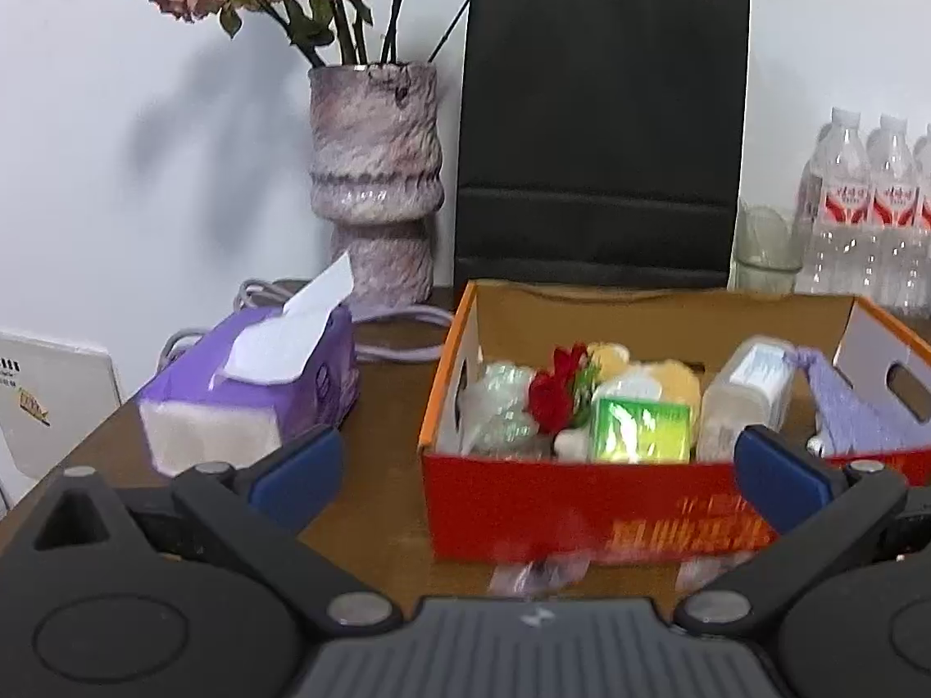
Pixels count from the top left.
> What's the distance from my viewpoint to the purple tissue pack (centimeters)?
29.0 centimetres or so.
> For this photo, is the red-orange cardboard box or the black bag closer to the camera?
Looks like the red-orange cardboard box.
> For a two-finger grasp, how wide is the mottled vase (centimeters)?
That'd be about 12.2 centimetres.
